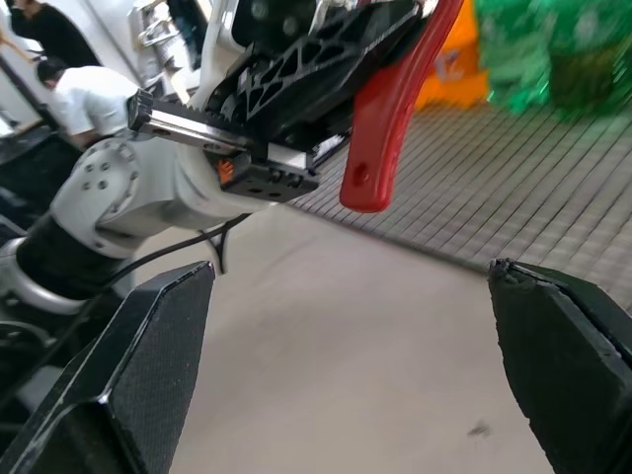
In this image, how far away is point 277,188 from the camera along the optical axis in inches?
6.31

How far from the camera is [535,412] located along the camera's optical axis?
3.06 inches

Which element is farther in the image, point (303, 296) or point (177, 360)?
point (303, 296)

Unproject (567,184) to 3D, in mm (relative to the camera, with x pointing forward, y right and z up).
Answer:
(273, 180, 37)

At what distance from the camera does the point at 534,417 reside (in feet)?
0.255

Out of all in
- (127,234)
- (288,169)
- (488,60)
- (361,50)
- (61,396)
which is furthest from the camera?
(488,60)

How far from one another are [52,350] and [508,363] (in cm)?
27.6

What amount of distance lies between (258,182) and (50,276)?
0.173 m

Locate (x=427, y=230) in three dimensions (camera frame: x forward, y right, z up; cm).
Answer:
(29.6, 8.7, 0.4)

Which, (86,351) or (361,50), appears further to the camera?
(361,50)

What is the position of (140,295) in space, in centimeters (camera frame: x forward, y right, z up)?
(7.3, -3.3, -1.1)

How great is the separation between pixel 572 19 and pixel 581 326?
0.309 metres

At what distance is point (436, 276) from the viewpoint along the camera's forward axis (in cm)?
26.0

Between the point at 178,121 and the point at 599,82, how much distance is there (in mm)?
320

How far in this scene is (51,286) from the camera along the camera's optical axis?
0.796 ft

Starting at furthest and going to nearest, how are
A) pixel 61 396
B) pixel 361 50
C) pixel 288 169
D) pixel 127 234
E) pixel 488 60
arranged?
1. pixel 488 60
2. pixel 127 234
3. pixel 288 169
4. pixel 361 50
5. pixel 61 396

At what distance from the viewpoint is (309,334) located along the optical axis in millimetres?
265

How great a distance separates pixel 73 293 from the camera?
0.821ft

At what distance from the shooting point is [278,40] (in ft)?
0.549

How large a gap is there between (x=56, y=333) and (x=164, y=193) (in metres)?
0.132

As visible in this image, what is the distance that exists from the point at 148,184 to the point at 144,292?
0.522 ft

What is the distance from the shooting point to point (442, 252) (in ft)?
0.895

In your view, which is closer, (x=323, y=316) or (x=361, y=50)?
(x=361, y=50)
